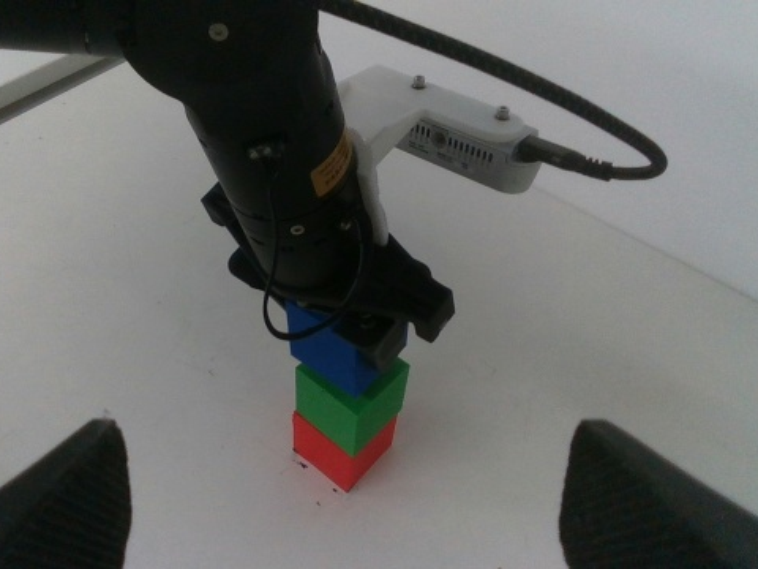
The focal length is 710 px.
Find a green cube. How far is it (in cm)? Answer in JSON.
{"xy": [351, 418], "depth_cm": 41.3}
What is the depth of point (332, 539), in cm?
45.9
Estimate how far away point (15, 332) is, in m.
0.559
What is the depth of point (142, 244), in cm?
61.9
